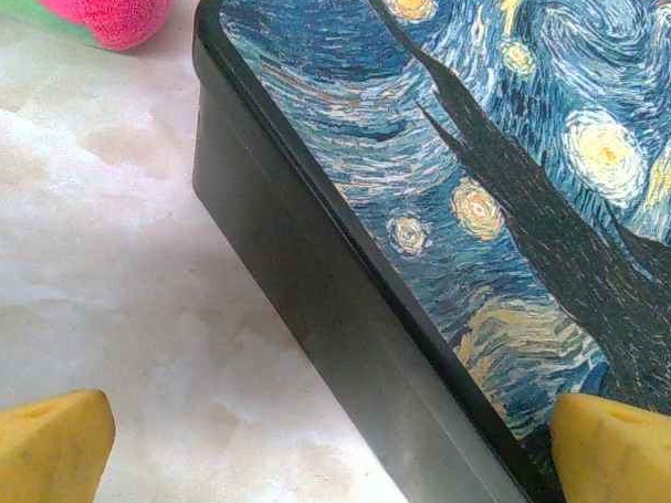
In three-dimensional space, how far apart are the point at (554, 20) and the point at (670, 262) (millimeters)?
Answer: 83 millimeters
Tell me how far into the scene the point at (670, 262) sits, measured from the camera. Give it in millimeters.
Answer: 124 millimeters
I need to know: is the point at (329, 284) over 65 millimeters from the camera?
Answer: Yes
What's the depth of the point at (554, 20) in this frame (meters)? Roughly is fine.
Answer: 0.14 meters
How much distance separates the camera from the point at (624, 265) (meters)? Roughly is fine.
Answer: 0.12 meters
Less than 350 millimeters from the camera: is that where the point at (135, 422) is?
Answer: Yes
